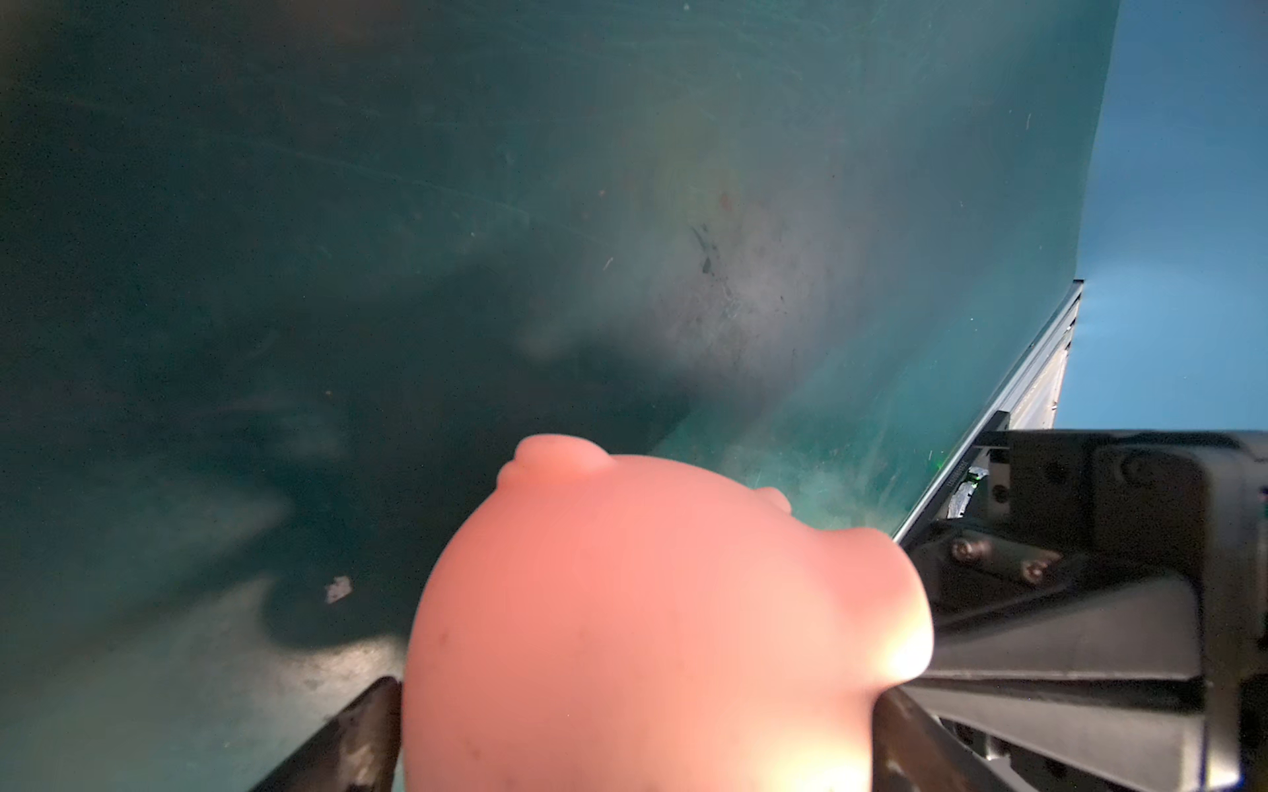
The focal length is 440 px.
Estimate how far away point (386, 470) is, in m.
0.11
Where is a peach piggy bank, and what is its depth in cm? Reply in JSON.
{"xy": [658, 639], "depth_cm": 7.5}
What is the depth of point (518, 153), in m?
0.11
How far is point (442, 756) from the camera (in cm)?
7.5
